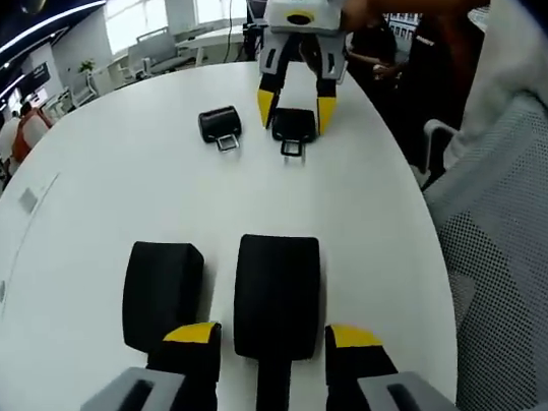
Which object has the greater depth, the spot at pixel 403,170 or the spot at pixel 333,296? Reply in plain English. The spot at pixel 403,170 sits farther back.
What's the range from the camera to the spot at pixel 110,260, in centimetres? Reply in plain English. Roughly 14.4 cm from the viewpoint.
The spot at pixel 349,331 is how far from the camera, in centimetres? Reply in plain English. The spot at pixel 349,331 sits about 8.9 cm away.
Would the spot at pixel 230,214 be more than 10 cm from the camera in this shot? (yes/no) yes
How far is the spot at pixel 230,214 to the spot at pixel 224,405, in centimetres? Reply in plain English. I'd say 14.5 cm.
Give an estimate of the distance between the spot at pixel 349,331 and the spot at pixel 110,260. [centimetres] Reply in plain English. 18.9 cm or so.
